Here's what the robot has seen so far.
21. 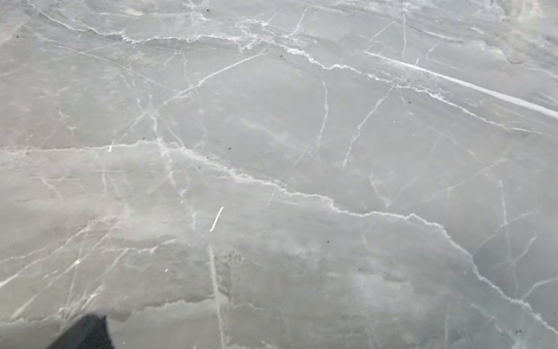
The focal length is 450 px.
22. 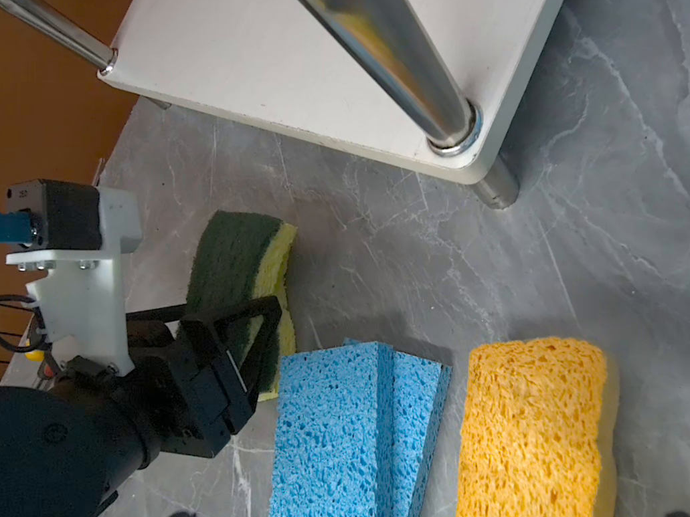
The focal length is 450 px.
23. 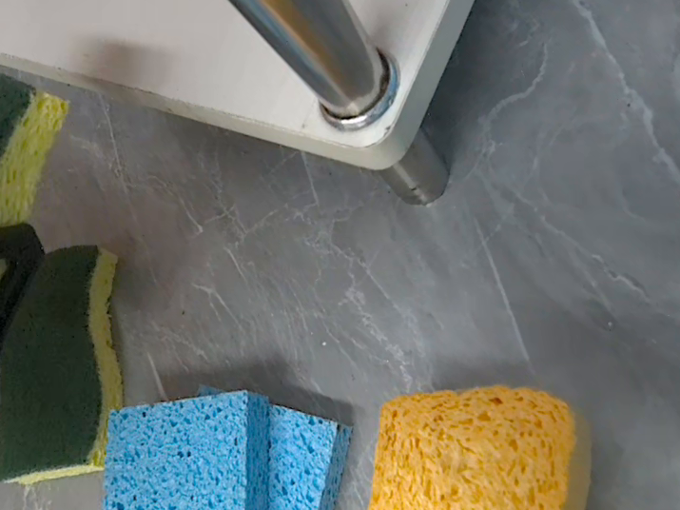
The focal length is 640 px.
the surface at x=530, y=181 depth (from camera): 26.1 centimeters
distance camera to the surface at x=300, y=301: 29.3 centimeters
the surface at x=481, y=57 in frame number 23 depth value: 29.0 centimeters
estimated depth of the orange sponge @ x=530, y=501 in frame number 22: 14.9 centimeters
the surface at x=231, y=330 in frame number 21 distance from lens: 18.9 centimeters
